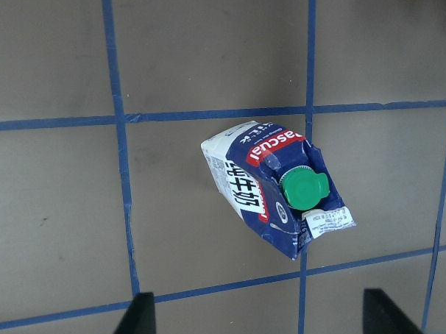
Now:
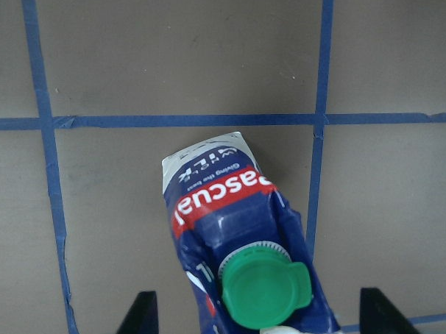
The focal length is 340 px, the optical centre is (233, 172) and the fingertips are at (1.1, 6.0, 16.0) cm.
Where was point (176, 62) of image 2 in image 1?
[210, 73]
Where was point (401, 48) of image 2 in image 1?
[362, 58]
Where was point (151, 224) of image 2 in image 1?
[194, 191]
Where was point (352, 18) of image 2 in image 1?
[328, 38]
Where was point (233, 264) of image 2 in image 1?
[288, 176]
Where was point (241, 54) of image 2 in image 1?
[255, 66]
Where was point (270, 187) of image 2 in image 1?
[302, 137]
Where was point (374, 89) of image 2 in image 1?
[345, 87]
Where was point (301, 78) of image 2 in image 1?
[295, 81]
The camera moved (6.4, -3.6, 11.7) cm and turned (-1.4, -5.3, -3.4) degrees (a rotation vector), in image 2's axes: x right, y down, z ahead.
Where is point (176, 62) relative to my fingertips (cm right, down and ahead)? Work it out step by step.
Match in image 1: (210, 73)
Lens distortion: small
With the camera's turn undone = (210, 73) rotated by (1.4, 5.3, 3.4) degrees = (248, 64)
Disparity in x = 248 - 176 = 72 px
Pixels from centre = 248 - 233 = 15 px
Depth = (focal length · move right - pixels from centre · move ahead) / disparity = (340 · 6.4 - 15 · 11.7) / 72 = (2176 - 175.5) / 72 = 2000.5 / 72 = 27.8 cm
Right of the camera = (x - centre x) · depth / focal length = (176 - 233) · 27.8 / 340 = -4.7 cm
Down from the camera = (y - centre y) · depth / focal length = (62 - 172) · 27.8 / 340 = -9.0 cm
Offset = (right, down, depth) - fingertips = (-4.7, -9.0, 27.8) - (1.1, 6.0, 16.0) = (-5.8, -15.0, 11.8) cm
Would closing now pinch that exact spot? no
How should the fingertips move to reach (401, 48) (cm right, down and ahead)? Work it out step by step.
Match in image 1: (362, 58)
Lens distortion: small
With the camera's turn undone = (362, 58) rotated by (1.4, 5.3, 3.4) degrees = (408, 53)
Disparity in x = 408 - 401 = 7 px, too small to triangulate
Estimated depth ≈ 30.8 cm
Right of the camera = (x - centre x) · depth / focal length = (401 - 233) · 30.8 / 340 = 15.2 cm
Down from the camera = (y - centre y) · depth / focal length = (48 - 172) · 30.8 / 340 = -11.2 cm
Offset = (right, down, depth) - fingertips = (15.2, -11.2, 30.8) - (1.1, 6.0, 16.0) = (14.1, -17.2, 14.8) cm
Would closing now pinch that exact spot? no
